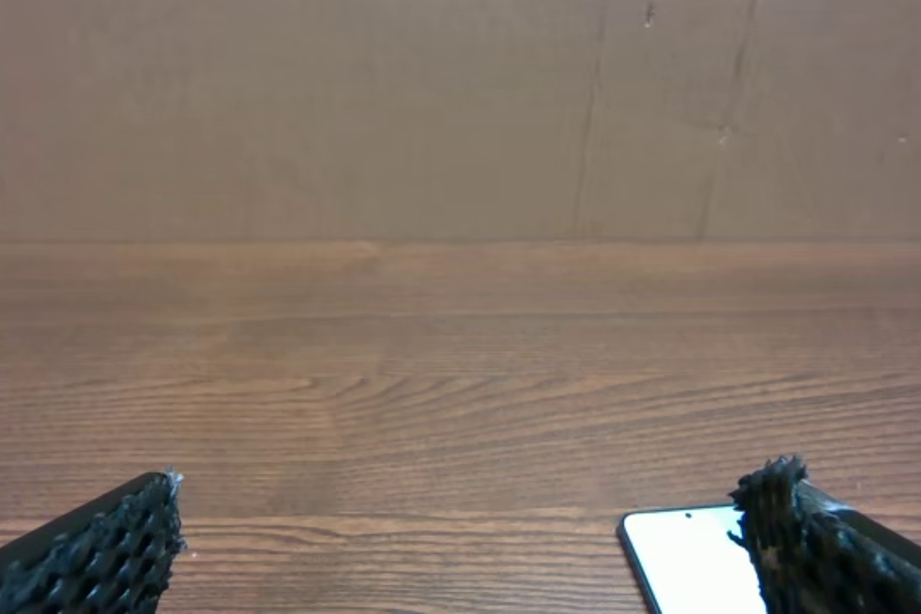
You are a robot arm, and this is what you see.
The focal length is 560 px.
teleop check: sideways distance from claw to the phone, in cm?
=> 12.1 cm right
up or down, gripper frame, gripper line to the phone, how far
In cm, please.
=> 16.0 cm down
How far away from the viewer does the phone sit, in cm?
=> 26.8 cm
